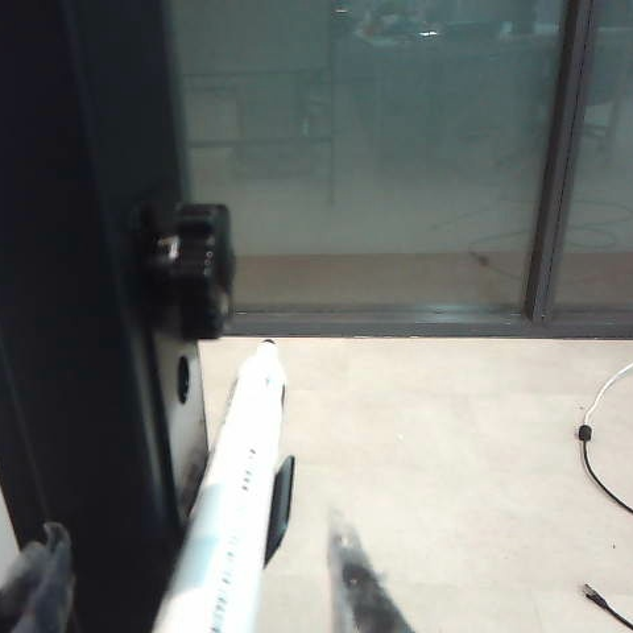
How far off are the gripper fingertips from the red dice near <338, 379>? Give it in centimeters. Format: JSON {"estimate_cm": null}
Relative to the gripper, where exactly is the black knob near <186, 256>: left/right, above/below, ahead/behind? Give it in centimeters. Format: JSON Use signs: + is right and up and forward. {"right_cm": -0.1, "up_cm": 4.3, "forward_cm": 1.8}
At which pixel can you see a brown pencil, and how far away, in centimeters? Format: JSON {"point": null, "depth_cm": null}
